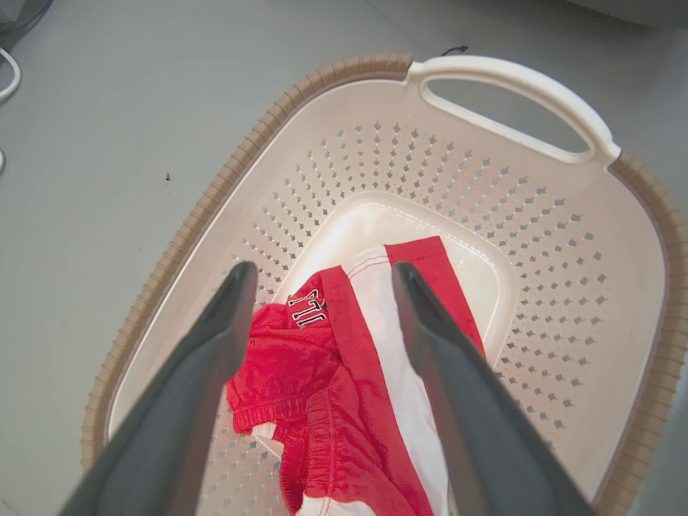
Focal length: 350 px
Measured from the camera, the farther of point 515,251 and point 612,319 is point 515,251.
Of point 166,231 and point 89,54, the camera is farther from point 89,54.
Point 346,74 and point 166,231 are 25.7 centimetres apart.
In this image, the depth of point 565,194 is roughly 20.8 centimetres.
From the look of it, point 346,74 is 19.5 centimetres from the camera.
Looking through the camera, point 656,133 is about 32.6 centimetres away.
The direct distance between point 612,319 and point 515,251 works out to 10.0 centimetres.
